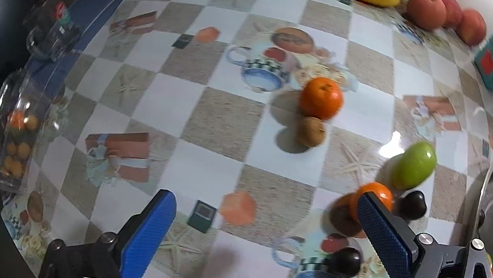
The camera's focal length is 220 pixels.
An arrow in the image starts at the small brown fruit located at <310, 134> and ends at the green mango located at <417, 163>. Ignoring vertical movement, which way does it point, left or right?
Right.
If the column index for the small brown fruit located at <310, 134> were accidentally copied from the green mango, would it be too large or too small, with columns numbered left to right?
Too large.
